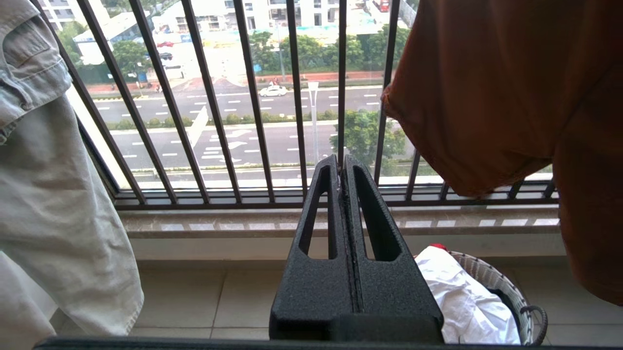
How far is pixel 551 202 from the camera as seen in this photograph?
96.0 cm

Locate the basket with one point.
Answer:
(491, 284)
